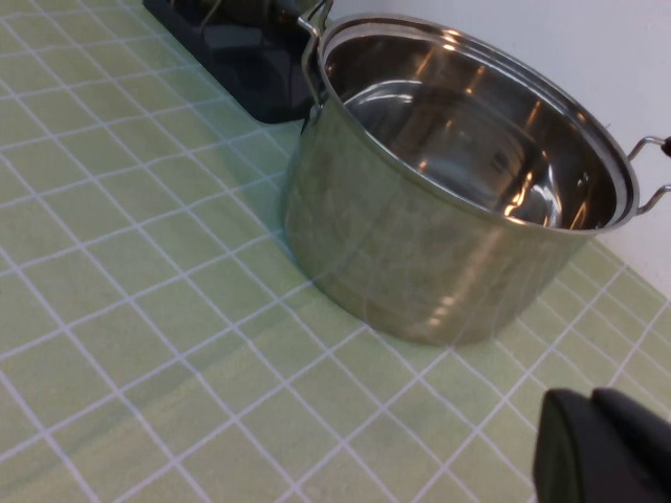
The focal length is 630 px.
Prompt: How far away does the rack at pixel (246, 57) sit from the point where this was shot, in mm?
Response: The depth is 580mm.

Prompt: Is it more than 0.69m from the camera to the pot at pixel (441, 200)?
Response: No.

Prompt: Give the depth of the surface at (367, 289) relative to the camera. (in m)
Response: Its depth is about 0.408m.

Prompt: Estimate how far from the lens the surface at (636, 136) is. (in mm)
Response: Estimated at 586mm.

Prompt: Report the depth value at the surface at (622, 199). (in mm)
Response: It's roughly 415mm from the lens.

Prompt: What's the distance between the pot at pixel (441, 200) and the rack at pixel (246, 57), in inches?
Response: Around 12.3in, point to point.

